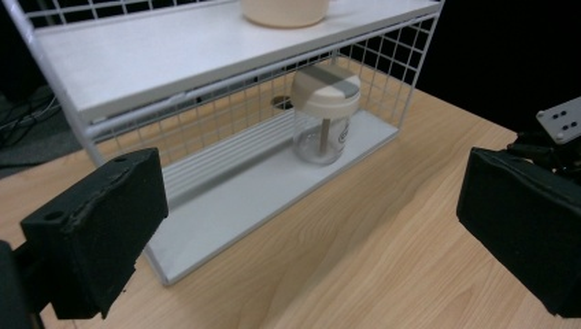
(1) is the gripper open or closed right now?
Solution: it's open, with its two black fingers spread wide apart.
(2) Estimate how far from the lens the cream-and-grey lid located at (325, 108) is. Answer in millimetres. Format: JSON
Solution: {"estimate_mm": 329}
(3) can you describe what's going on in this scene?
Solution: a white wire-sided shelf unit stands on a light wood-look tabletop, with a clear lidded container on its lower level and the bottom of a beige item visible on the upper one. two black gripper fingers come in from the left and right edges, and the background is mostly dark.
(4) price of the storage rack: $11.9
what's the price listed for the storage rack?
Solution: the storage rack is listed at $11.9.
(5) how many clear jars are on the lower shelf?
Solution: just one
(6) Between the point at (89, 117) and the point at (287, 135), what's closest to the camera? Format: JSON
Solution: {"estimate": "point at (89, 117)"}
